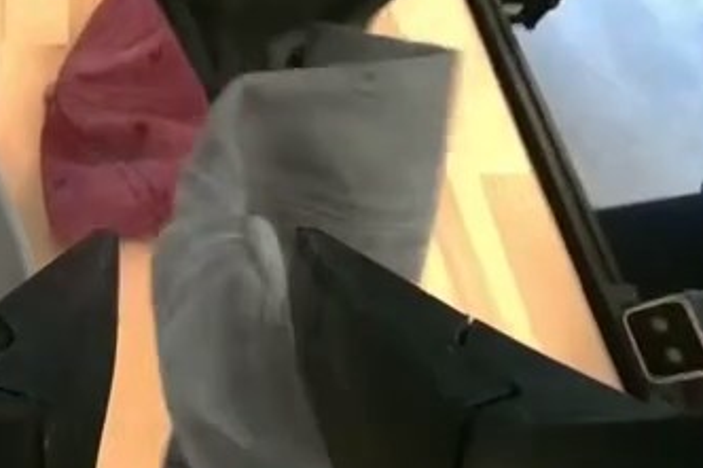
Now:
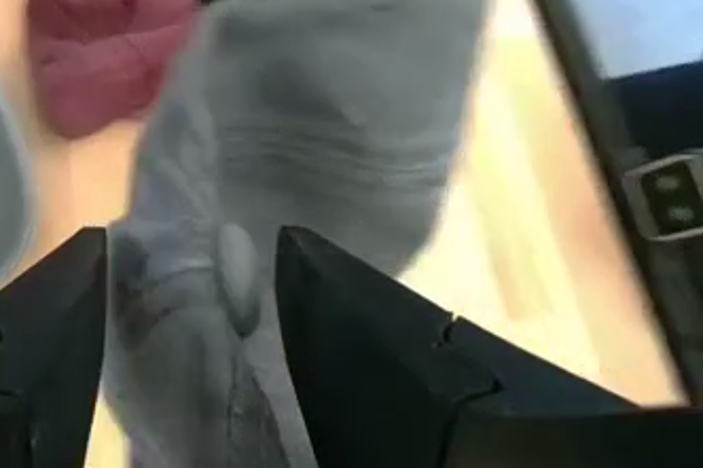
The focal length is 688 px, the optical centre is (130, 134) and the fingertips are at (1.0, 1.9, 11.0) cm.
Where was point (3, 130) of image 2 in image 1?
[16, 249]
